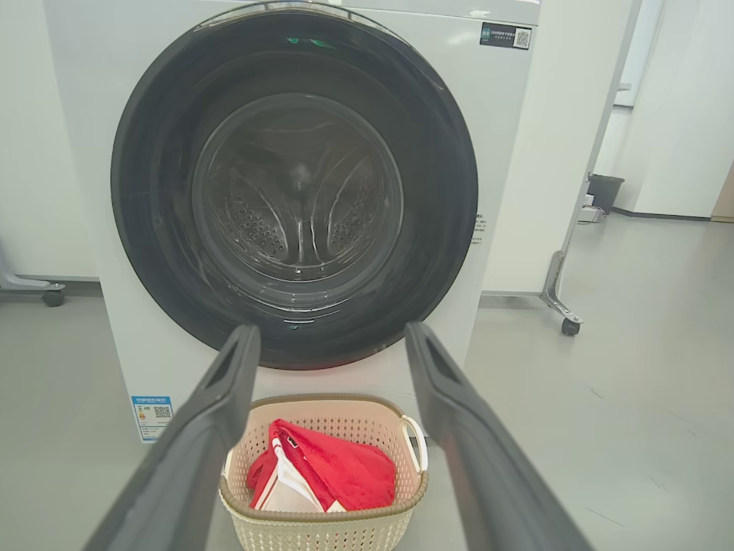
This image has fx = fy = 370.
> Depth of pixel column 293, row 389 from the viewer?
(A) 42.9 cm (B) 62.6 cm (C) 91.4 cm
(B)
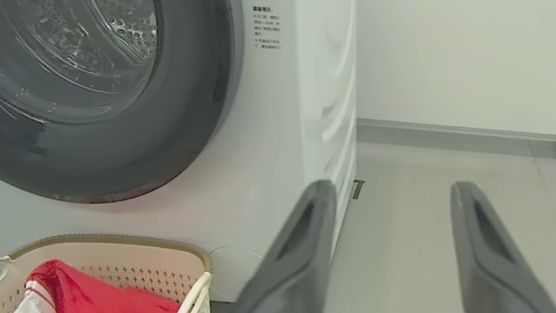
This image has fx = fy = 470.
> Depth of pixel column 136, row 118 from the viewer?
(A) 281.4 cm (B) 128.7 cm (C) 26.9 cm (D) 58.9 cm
(D)
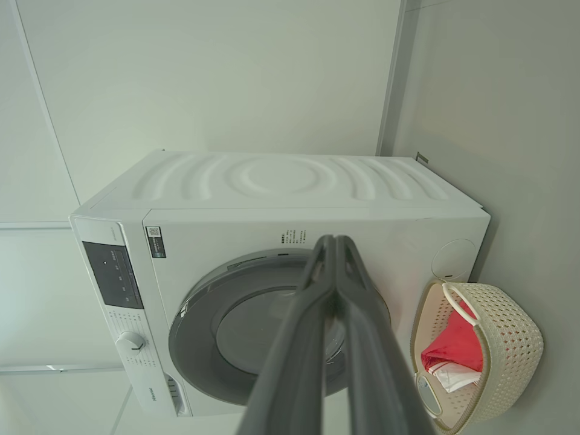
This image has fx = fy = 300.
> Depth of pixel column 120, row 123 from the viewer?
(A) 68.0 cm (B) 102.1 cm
(B)
